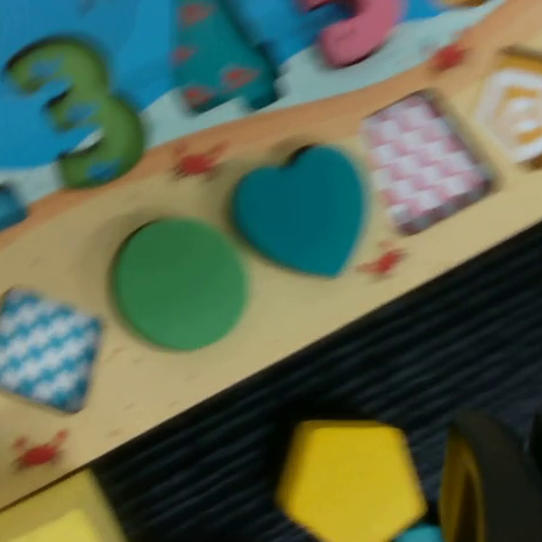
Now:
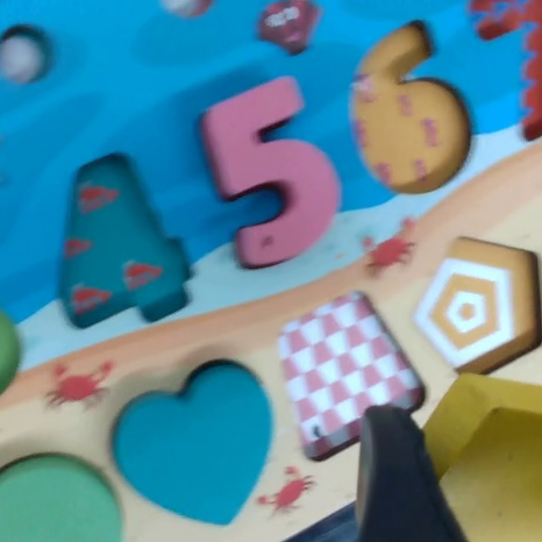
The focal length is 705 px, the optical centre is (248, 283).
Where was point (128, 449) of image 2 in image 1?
[245, 211]
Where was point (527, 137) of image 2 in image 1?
out of view
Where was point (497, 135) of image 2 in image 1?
out of view
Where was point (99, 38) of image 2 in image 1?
out of view
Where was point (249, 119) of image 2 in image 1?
out of view
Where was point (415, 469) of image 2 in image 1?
on the gripper
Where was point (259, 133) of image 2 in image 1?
out of view
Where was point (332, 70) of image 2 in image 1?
out of view
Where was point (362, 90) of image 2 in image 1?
out of view
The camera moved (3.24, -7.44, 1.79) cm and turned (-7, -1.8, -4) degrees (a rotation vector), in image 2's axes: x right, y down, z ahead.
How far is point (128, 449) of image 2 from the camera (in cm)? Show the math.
Same point in image 1: (245, 211)
Lens distortion: small
With the camera's turn undone = (245, 211) rotated by (7, 1.8, 4) degrees = (276, 123)
Disparity in y = 123 - 449 = -326 px
Pixels from centre = 123 - 283 = -160 px
Depth = (focal length · move down - pixels from centre · move ahead) / disparity = (705 · (-7.44) - (-160) · 1.79) / (-326) = (-5245.2 - (-286.4)) / (-326) = -4958.8 / (-326) = 15.2 cm
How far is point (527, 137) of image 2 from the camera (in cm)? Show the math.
Same point in image 1: out of view, so can't triangulate
Estimated depth ≈ 17.6 cm
